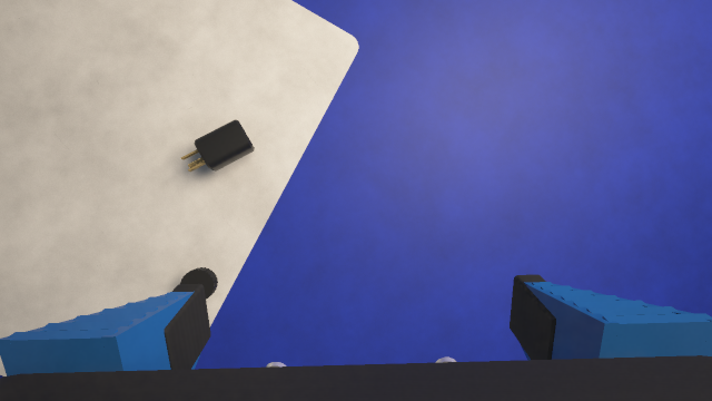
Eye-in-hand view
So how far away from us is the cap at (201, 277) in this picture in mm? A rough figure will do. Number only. 350
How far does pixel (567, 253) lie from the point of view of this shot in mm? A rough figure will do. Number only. 427
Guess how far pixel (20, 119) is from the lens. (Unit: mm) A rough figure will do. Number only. 349
